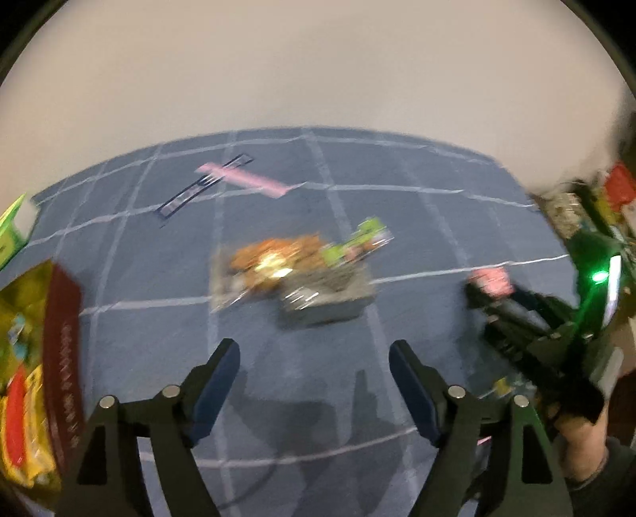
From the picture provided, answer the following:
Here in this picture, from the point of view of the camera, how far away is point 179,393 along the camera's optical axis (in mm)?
69

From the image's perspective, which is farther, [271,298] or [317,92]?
[317,92]

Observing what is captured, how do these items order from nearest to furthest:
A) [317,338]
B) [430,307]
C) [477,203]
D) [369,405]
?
[369,405]
[317,338]
[430,307]
[477,203]

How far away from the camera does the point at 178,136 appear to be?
314 mm

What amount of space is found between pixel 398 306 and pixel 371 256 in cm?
5.2

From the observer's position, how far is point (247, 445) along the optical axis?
0.412 ft

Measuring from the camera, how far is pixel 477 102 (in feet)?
1.021

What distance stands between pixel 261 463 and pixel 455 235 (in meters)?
0.286

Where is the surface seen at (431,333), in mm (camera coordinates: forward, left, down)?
(180, -97, 48)

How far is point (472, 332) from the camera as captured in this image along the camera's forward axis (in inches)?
7.15

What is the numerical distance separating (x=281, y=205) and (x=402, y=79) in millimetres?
315

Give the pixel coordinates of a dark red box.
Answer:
(62, 346)

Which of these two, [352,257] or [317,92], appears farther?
[317,92]

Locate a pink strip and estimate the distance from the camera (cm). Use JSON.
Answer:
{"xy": [243, 180], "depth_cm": 25.9}

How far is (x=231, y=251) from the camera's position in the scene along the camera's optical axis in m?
0.202

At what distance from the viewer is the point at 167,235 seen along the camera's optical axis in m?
0.210

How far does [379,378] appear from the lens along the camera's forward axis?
0.158 m

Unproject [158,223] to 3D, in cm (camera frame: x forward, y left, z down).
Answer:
(21.7, 16.3, -5.4)

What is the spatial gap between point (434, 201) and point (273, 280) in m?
0.227
